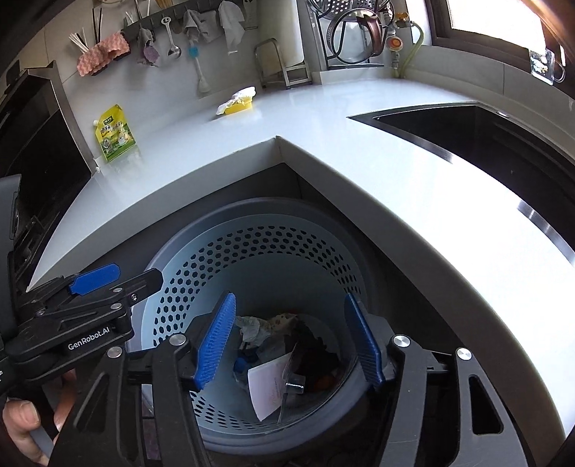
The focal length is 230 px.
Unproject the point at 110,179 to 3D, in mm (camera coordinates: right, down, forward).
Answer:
(-381, -123, 364)

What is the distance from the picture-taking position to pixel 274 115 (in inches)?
12.79

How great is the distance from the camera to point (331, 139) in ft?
0.69

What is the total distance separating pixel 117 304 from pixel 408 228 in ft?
0.55

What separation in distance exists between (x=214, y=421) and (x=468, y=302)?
0.22 meters

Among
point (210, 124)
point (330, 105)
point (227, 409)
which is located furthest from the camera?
point (210, 124)

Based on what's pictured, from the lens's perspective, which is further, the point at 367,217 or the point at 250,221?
the point at 250,221

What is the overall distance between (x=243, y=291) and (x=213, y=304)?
0.181ft

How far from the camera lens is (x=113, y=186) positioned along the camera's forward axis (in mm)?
306

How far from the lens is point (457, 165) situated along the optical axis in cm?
14.4

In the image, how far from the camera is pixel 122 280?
0.26m

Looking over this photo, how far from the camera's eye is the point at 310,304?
37.5 cm

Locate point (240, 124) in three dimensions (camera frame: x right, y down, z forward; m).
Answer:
(-0.077, -0.179, 0.332)

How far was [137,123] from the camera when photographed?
575 millimetres

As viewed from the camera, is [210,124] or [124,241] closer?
[124,241]

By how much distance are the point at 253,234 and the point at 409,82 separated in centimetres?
62.3

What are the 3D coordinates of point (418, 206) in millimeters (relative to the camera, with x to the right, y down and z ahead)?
(80, -18, 120)

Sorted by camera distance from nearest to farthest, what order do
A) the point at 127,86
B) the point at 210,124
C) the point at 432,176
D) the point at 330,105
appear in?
the point at 432,176
the point at 330,105
the point at 210,124
the point at 127,86

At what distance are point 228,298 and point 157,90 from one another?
787 millimetres

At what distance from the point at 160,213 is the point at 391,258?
0.25m

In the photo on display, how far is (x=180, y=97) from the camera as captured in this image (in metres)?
0.60

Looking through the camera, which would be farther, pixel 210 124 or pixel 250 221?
pixel 210 124

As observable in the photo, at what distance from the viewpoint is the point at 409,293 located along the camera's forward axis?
0.14 metres
